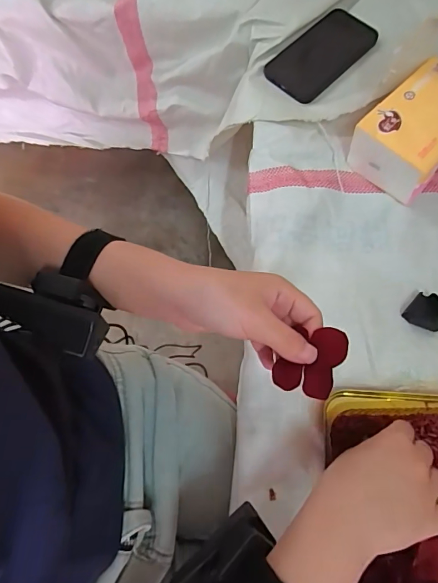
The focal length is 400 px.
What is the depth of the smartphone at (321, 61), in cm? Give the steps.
Edge pixels: (280, 90), (358, 20)
True size across the view ≈ 14.2 cm
Size in the image = sqrt((358 - 280)^2 + (90 - 20)^2) = 105 px
Depth = focal length * true size / size in the image = 400 * 14.2 / 105 = 54.1 cm
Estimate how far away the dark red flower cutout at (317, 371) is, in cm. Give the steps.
Edge pixels: (337, 329), (307, 396)
True size across the view ≈ 5.1 cm
Size in the image = sqrt((337 - 307)^2 + (396 - 329)^2) = 73 px
Depth = focal length * true size / size in the image = 400 * 5.1 / 73 = 27.9 cm
